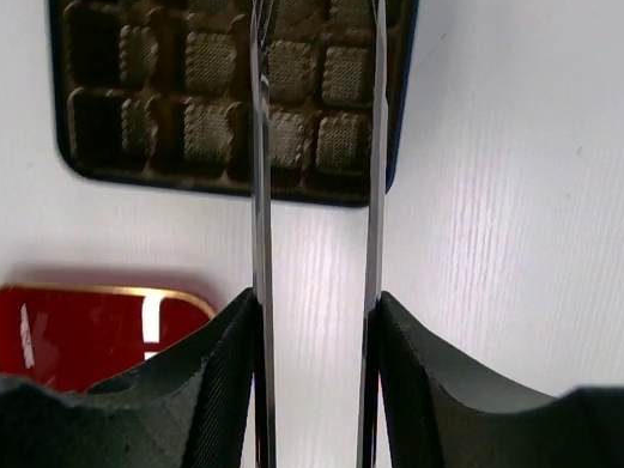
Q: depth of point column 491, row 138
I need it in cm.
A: 28.8 cm
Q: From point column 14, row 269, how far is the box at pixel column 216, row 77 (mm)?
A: 212 mm
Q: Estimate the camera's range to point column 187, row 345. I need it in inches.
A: 3.8 in
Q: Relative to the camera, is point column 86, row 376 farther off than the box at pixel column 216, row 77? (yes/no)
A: yes
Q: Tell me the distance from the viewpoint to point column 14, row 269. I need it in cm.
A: 33.6 cm
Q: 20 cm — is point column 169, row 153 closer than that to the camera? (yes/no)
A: no
